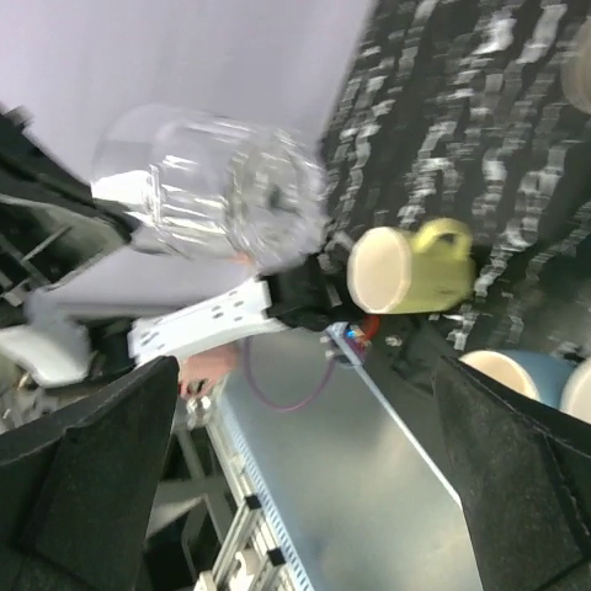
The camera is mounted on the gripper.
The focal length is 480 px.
<question>Give me a length estimate for the yellow-green cup. Tell me briefly.</question>
<answer>130 mm, roughly.</answer>
<question>Do you know how wide the tumbler is? Tell me briefly.</question>
<answer>It measures about 68 mm.</answer>
<question>Camera-wise, the yellow-green cup or the tumbler, which is closer? Tell me briefly.</question>
<answer>Should be the tumbler.</answer>
<question>What does the tumbler measure lengthwise? Tell me briefly.</question>
<answer>Approximately 120 mm.</answer>
<question>Hey, how wide's the yellow-green cup? Tell me briefly.</question>
<answer>Around 84 mm, I'd say.</answer>
